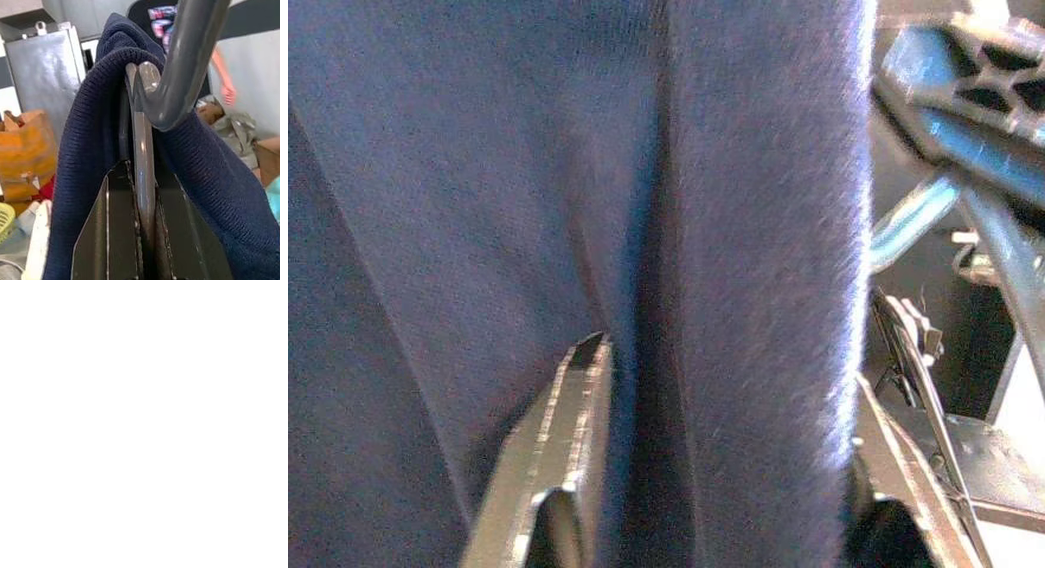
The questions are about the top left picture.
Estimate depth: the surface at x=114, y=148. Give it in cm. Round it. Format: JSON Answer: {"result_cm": 10}
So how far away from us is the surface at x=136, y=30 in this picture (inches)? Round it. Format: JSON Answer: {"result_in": 5}
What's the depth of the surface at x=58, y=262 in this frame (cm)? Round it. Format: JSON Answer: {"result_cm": 11}
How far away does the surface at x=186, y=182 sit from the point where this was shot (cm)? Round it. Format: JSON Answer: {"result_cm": 10}
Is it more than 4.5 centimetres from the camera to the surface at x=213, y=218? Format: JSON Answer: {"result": true}
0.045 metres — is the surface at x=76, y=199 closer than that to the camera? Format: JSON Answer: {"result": false}
